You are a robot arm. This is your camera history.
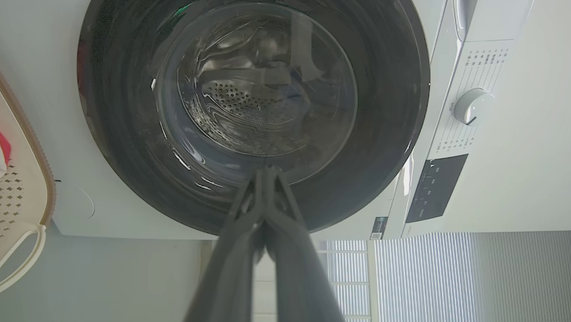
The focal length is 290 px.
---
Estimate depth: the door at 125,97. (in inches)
15.8
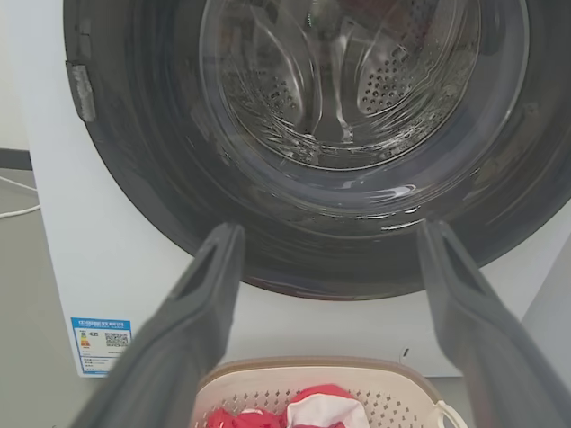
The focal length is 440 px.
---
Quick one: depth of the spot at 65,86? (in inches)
15.8
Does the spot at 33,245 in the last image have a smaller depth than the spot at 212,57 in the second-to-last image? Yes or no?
No
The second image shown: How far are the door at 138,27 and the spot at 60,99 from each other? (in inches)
4.1
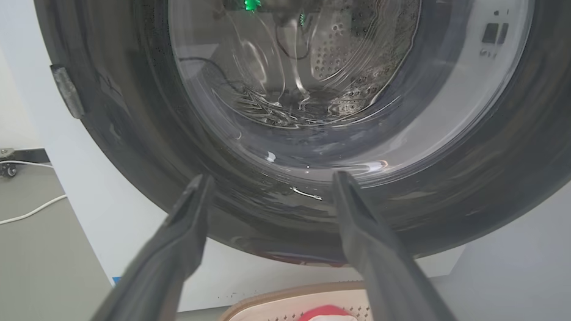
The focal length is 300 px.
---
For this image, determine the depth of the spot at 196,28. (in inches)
11.7
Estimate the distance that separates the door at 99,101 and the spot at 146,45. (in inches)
2.6
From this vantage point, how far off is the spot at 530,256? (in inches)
26.2
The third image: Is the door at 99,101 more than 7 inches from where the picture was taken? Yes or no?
Yes
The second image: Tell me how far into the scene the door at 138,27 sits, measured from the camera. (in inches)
14.3
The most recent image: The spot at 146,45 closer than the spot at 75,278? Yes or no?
Yes
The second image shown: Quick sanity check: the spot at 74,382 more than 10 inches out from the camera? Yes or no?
Yes
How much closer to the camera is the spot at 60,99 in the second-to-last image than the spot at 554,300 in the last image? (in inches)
6.5
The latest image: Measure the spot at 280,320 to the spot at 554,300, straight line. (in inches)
22.3
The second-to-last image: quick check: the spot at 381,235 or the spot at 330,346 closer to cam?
spot at 381,235
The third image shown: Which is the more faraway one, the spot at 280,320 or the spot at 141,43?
spot at 280,320
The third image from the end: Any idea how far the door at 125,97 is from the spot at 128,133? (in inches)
2.1
